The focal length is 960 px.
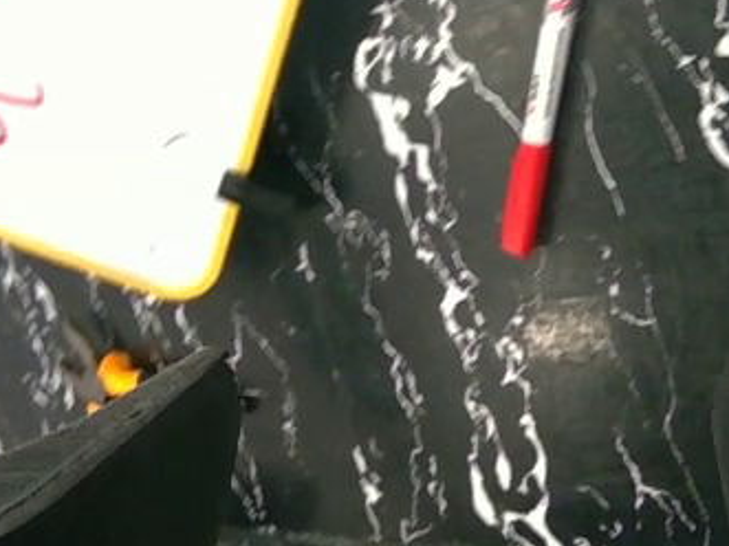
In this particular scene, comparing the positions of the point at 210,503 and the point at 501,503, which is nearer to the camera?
the point at 210,503

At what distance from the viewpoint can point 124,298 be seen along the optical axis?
0.535m

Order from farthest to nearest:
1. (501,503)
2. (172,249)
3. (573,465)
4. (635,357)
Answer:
(172,249), (501,503), (573,465), (635,357)

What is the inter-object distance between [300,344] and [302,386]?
0.070ft

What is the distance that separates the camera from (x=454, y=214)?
370mm

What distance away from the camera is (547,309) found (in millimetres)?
351

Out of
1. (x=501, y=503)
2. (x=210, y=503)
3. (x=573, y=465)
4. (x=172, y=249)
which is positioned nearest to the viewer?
(x=210, y=503)

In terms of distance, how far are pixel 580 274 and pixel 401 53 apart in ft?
0.362

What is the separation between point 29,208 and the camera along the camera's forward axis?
1.438ft

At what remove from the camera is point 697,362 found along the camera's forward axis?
31.5cm

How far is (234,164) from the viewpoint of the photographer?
15.98 inches

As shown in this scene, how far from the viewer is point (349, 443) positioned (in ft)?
1.450

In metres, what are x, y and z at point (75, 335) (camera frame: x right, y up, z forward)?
(-0.159, -0.034, 0.558)

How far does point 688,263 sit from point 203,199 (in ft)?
0.684

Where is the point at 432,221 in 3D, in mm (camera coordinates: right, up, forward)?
(28, 21, 378)

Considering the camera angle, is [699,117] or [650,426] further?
[650,426]

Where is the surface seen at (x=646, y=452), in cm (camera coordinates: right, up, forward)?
(10.2, -6.5, 33.7)

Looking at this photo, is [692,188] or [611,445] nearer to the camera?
[692,188]

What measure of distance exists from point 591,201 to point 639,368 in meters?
0.062

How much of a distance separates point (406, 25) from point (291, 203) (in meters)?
0.090

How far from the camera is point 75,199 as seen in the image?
1.413ft

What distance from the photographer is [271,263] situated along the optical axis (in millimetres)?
448
